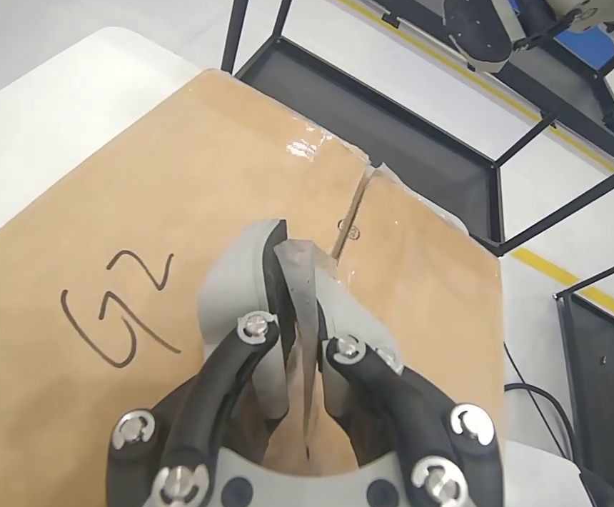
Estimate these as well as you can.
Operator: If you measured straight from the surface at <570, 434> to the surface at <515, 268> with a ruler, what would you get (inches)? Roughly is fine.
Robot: Around 27 inches.
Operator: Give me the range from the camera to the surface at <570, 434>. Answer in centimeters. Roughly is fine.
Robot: Around 115 centimeters.
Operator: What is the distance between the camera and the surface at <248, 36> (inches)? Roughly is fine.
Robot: Around 66 inches.
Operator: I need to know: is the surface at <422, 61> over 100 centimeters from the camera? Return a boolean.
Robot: True
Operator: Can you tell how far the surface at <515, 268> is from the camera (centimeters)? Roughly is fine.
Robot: Around 152 centimeters.
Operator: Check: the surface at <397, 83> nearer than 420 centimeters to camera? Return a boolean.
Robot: True
